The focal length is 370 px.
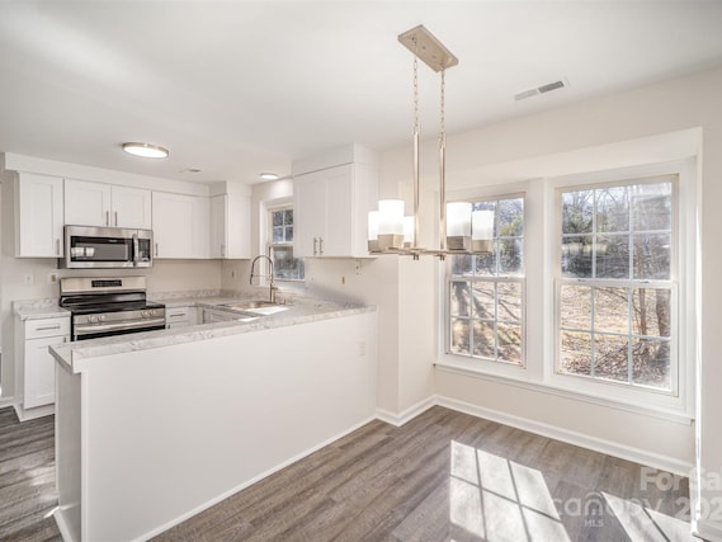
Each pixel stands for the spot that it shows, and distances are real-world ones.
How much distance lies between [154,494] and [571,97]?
10.7ft

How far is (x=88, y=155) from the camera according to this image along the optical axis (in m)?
3.52

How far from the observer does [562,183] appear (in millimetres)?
3025

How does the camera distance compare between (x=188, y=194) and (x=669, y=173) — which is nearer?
(x=669, y=173)

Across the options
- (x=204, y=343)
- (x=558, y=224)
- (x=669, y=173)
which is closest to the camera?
(x=204, y=343)

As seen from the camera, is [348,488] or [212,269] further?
[212,269]

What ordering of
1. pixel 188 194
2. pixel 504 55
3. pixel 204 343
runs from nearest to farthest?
pixel 504 55, pixel 204 343, pixel 188 194

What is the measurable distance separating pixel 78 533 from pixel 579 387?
3.34 m

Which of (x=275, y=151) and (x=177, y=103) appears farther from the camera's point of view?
(x=275, y=151)

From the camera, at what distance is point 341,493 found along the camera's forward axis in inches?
89.9

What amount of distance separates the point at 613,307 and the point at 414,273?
5.25 feet

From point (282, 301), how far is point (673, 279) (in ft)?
11.7

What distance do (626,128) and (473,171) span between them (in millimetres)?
1001

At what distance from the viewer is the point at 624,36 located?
165 centimetres

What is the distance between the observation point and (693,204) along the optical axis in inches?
97.7

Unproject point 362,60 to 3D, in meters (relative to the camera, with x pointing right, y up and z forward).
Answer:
(0.01, 1.06, 1.86)

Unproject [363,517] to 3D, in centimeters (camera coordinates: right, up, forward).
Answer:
(2, -138, 207)

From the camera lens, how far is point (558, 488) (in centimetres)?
230

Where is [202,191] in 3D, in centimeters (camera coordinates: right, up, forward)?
(-209, 105, 491)

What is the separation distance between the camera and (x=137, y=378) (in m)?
1.89

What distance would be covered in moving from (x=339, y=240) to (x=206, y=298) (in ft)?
8.88

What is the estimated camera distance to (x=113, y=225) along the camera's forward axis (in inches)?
164

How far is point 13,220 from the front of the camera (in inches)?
141
